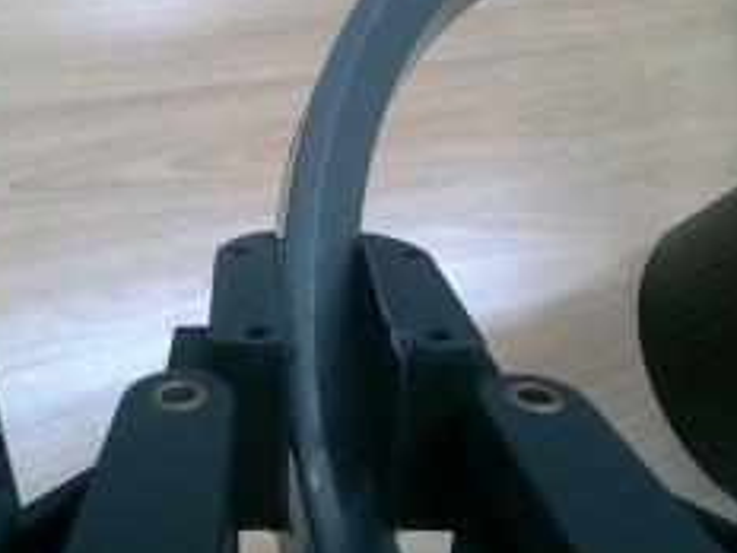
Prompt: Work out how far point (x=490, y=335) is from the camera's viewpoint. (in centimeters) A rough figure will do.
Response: approx. 37 centimeters

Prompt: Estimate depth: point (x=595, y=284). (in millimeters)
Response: approx. 413 millimeters

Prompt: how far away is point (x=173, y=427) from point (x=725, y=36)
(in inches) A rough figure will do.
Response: approx. 23 inches

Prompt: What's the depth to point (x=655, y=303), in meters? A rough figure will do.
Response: approx. 0.41 meters

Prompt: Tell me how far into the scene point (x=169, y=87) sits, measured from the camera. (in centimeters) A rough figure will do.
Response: approx. 35 centimeters

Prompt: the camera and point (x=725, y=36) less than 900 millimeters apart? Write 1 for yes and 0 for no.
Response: 1

